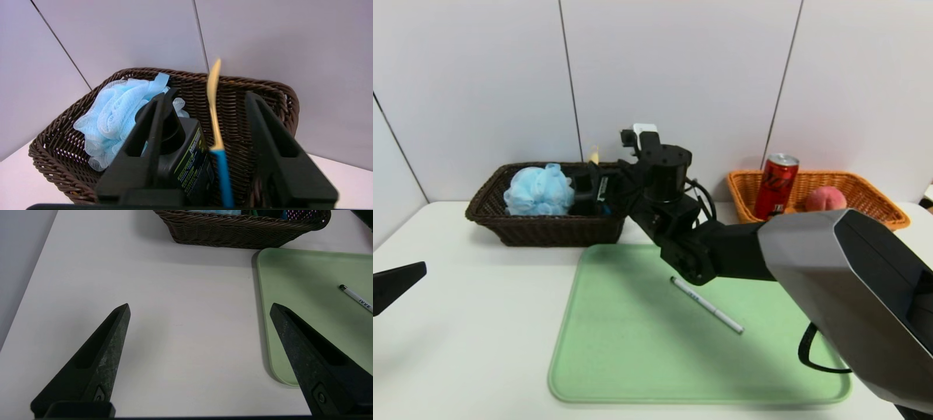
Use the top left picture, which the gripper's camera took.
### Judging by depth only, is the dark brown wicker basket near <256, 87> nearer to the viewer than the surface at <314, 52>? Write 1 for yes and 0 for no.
0

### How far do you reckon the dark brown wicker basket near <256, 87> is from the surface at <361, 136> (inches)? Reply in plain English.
The straight-line distance between the dark brown wicker basket near <256, 87> and the surface at <361, 136> is 4.9 in.

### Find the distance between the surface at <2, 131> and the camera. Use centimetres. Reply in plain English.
The surface at <2, 131> sits 40.8 cm from the camera.

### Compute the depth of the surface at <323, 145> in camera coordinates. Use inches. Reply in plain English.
From the viewpoint of this photo, the surface at <323, 145> is 9.4 in away.

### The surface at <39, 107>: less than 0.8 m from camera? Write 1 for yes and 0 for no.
1

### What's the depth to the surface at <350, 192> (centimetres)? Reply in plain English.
The surface at <350, 192> is at a depth of 21.9 cm.

